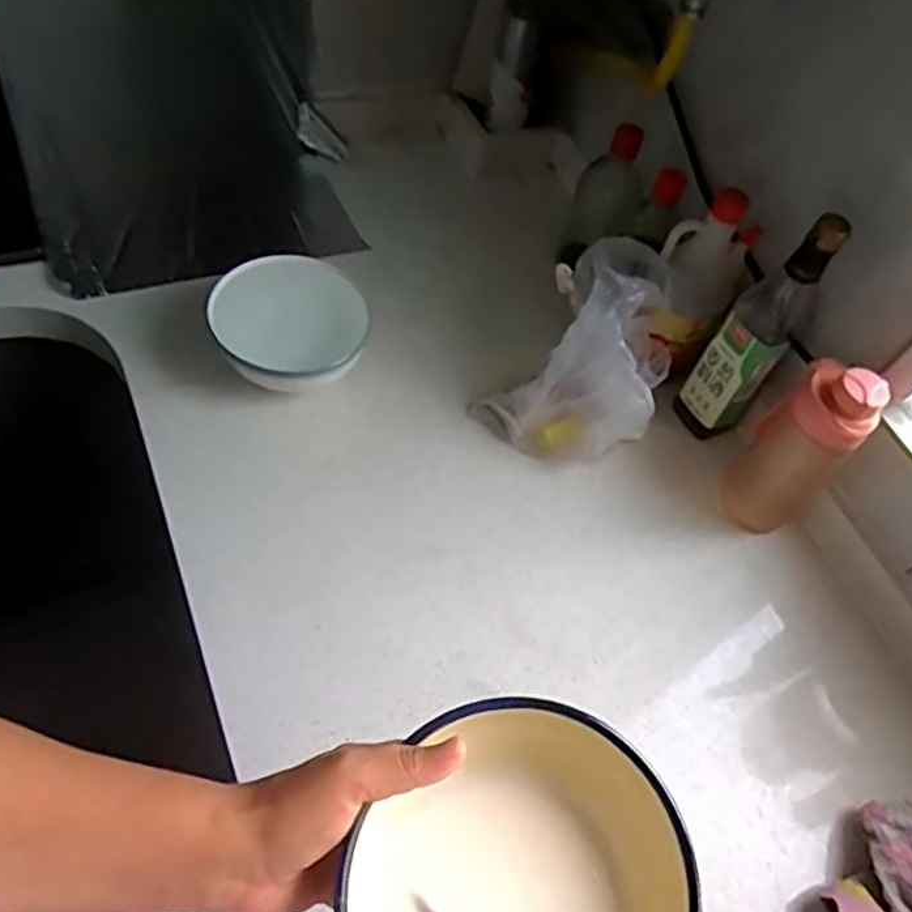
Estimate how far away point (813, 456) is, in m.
0.739
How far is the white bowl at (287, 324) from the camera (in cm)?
89.0
